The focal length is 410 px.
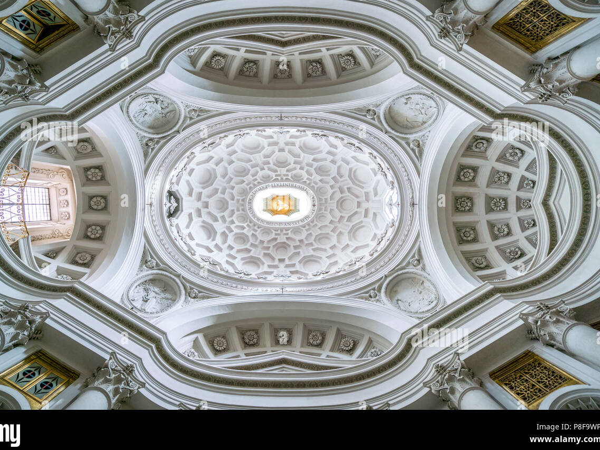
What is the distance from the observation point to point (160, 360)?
14.5m

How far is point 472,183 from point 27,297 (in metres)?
18.8

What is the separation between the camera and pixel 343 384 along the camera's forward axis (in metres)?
15.4

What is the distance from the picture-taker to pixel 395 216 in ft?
72.5

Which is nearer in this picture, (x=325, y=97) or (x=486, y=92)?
(x=486, y=92)

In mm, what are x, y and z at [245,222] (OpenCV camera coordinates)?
(-3654, -173, 26687)

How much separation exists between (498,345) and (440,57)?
29.6 ft

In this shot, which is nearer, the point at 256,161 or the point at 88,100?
the point at 88,100

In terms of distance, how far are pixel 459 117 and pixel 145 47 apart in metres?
12.7

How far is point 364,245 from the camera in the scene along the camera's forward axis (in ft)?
82.7

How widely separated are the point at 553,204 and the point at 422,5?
10364 mm

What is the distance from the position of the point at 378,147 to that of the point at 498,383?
38.4 feet

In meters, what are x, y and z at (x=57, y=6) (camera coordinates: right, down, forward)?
(-6.15, -5.55, 10.06)

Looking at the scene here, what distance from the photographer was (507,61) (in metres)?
11.0

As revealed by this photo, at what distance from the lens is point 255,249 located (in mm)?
26447

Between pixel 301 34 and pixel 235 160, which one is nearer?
pixel 301 34

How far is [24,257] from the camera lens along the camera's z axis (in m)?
15.7

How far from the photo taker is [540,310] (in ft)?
40.9

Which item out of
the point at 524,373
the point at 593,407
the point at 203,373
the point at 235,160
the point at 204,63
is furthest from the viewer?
the point at 235,160

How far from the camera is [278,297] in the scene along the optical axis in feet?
66.2

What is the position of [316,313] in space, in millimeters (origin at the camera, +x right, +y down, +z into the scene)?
(810, 4449, 20462)

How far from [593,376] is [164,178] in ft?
59.8

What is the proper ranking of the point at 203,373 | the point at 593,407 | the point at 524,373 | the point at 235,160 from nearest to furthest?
the point at 593,407 < the point at 524,373 < the point at 203,373 < the point at 235,160
